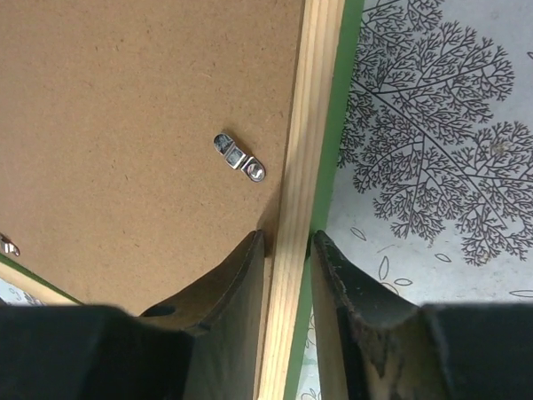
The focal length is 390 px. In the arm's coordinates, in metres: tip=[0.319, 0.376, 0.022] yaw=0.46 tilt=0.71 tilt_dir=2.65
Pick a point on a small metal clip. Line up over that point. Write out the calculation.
Small metal clip: pixel (241, 160)
Going straight down, the gripper lands at: (286, 238)
Offset right in the image ≈ -0.020 m
Offset up in the image ≈ 0.029 m
Image right, in the arm's axes = (cos(yaw), sin(yaw)) = (cos(0.46), sin(0.46)) = (0.896, 0.444)
Image up, in the arm's axes = (-sin(yaw), cos(yaw)) = (-0.444, 0.896)
Move = offset right × image right + offset up × image up = -0.020 × (0.896, 0.444) + 0.029 × (-0.444, 0.896) = (-0.031, 0.017) m
Target = tip + move = (0.319, 0.376) + (-0.031, 0.017) = (0.288, 0.393) m
Distance to move = √((-0.031)² + 0.017²) = 0.035 m
Already lined up (within 0.02 m)? 0.035 ≥ 0.02, so no
